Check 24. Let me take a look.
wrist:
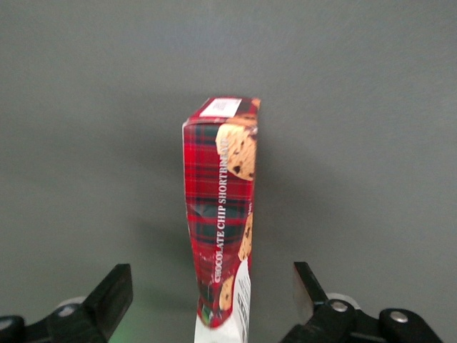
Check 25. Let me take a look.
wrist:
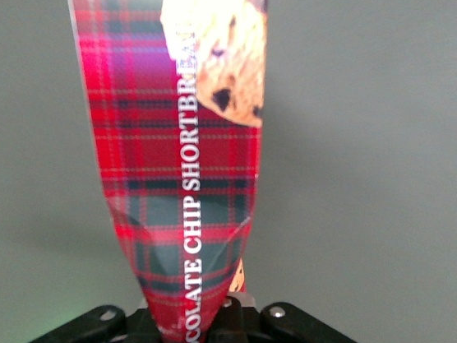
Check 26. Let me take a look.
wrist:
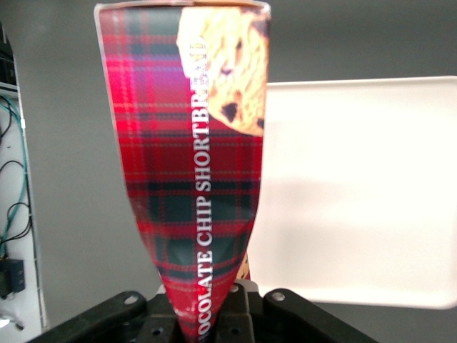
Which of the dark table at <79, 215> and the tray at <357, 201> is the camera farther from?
The dark table
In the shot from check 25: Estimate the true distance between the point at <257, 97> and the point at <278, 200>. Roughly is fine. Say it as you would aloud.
Twenty-two centimetres
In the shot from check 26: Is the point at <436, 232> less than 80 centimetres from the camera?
Yes
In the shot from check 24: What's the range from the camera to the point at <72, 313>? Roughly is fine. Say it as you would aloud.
Ten centimetres
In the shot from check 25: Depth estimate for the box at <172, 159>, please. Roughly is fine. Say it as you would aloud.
Eight centimetres
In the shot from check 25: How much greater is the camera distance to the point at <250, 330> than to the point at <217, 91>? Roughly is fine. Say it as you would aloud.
Three centimetres
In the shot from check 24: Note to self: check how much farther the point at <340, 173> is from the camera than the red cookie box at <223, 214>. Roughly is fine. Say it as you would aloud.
Ten centimetres
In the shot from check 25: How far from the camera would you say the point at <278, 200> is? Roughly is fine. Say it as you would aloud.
Twenty-nine centimetres
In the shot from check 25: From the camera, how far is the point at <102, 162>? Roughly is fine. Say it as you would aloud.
Eight centimetres
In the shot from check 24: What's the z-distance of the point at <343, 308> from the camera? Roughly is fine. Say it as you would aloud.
Ten centimetres
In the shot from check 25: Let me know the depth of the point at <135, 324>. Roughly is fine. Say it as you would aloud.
Eleven centimetres
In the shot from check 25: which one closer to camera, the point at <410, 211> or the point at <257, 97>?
The point at <257, 97>
